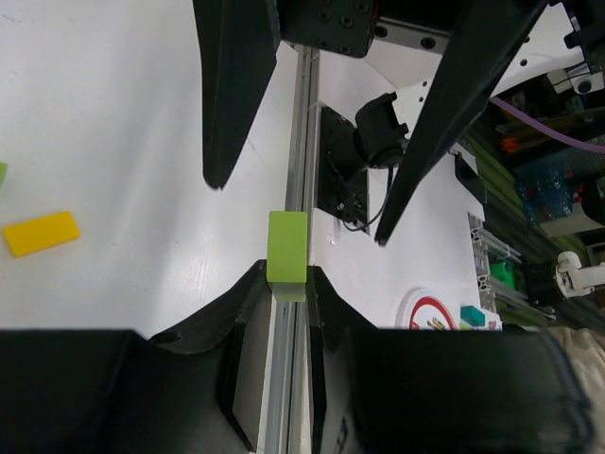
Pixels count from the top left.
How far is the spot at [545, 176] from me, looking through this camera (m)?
Close to 3.696 metres.
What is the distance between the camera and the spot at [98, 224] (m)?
0.345 metres from the camera.
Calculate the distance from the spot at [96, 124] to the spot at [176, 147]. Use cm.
They're about 8.3 centimetres apart.
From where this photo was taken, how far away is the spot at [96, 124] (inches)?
14.6 inches from the camera.
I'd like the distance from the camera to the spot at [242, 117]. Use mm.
Around 142 millimetres.
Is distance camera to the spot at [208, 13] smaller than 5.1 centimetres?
No
